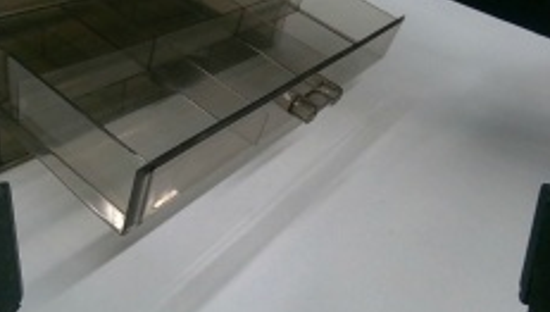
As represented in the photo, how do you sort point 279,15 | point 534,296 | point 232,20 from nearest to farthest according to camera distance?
point 534,296, point 232,20, point 279,15

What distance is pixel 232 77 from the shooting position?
33.3 cm

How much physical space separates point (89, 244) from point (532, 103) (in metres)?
0.36

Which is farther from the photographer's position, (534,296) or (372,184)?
(372,184)

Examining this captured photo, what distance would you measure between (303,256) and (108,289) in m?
0.09

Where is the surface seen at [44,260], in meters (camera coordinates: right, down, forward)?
(-0.089, 0.040, 0.189)

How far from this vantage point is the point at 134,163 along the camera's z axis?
156 millimetres

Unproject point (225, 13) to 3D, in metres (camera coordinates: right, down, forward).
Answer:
(-0.030, -0.083, 0.302)

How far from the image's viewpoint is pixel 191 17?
27.8 cm

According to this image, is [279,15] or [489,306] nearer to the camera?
[489,306]

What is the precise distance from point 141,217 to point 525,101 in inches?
13.91

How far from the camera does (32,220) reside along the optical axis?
202 mm

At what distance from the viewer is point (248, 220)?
0.24 metres

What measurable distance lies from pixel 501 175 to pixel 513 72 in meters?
0.17

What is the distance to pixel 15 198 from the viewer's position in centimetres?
20.9

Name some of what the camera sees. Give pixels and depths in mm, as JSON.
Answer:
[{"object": "open drawer", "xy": [196, 105], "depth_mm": 300}]

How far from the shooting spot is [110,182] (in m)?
0.17

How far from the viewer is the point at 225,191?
24.8 centimetres
